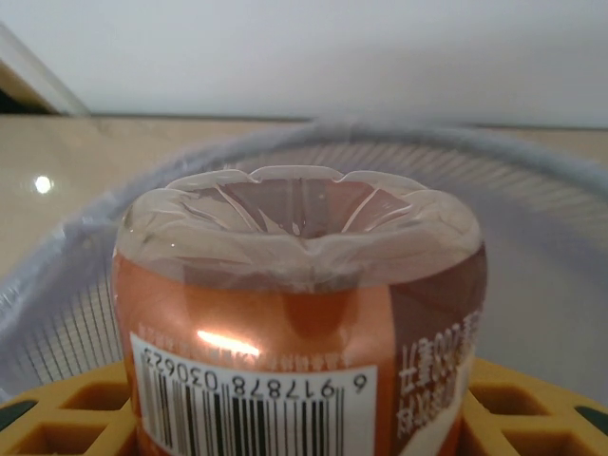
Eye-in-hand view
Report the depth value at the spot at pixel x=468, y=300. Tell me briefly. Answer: Looks like 5.9 cm.
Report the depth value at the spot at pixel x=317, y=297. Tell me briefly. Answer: Looks like 5.1 cm.
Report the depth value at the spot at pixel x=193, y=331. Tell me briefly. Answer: Looks like 5.2 cm.
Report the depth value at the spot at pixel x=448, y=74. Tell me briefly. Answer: Looks like 39.4 cm.
